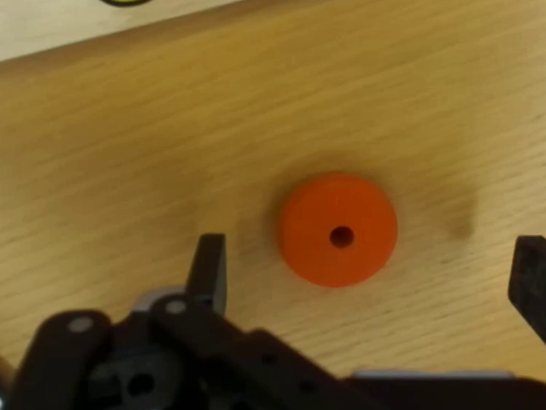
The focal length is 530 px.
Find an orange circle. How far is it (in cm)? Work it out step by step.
Position in the image: (311, 223)
Endpoints: (275, 229), (397, 229)
Apparent size = 397 - 275 = 122 px
Real size ≈ 3.7 cm
Depth = focal length * real size / apparent size = 530 * 3.7 / 122 = 16.1 cm
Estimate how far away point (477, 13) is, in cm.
15.4
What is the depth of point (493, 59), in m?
0.159
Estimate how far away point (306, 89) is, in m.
0.159
